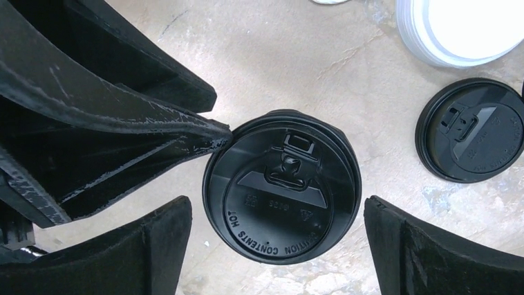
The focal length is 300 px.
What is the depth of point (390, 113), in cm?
25.9
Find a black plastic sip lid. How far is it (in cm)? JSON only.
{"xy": [282, 193], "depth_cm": 16.2}
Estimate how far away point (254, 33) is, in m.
0.248
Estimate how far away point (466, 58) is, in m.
0.207
